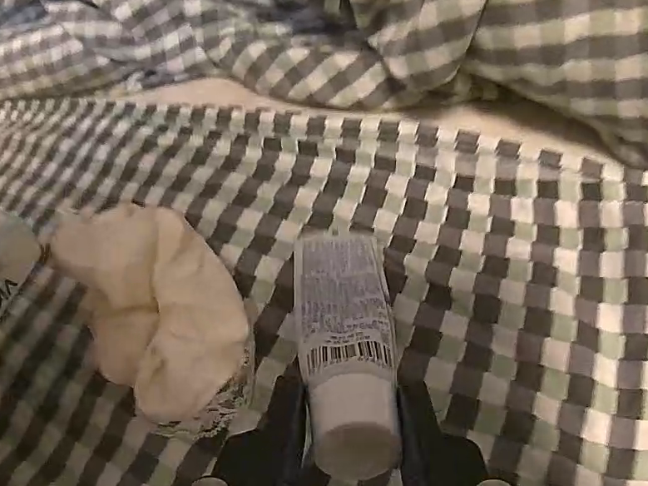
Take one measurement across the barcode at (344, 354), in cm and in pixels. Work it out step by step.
Actual span ≈ 1.9 cm
Edge pixels: (311, 354), (389, 355)
Span in the image = √((389 - 311)² + (355 - 354)²) = 78 px
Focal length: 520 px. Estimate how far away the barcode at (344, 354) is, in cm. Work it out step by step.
Depth = focal length · actual span / span in the image = 520 · 1.9 / 78 = 12.7 cm
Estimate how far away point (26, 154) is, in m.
0.280
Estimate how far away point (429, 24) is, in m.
0.186
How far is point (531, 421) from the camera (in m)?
0.151
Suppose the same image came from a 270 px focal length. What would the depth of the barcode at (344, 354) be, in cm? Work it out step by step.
Depth = focal length · actual span / span in the image = 270 · 1.9 / 78 = 6.6 cm
